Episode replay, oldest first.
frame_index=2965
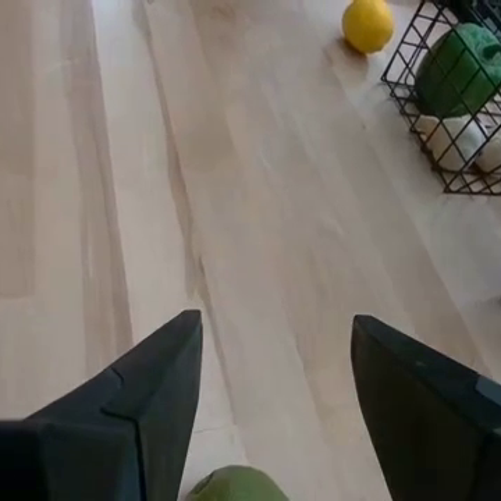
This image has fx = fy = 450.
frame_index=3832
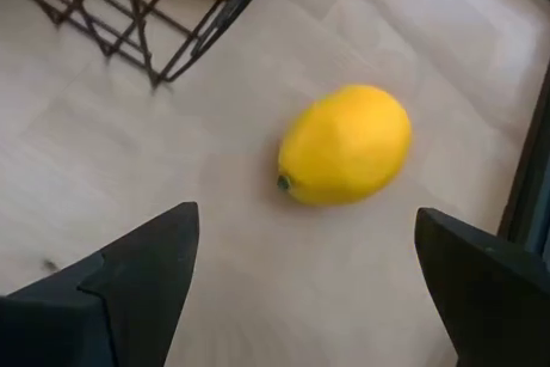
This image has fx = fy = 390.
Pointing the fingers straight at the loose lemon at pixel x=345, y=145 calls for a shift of 1.7 cm to the right and 0.5 cm up.
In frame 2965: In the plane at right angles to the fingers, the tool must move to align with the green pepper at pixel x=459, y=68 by 19.8 cm to the right and 7.1 cm up.
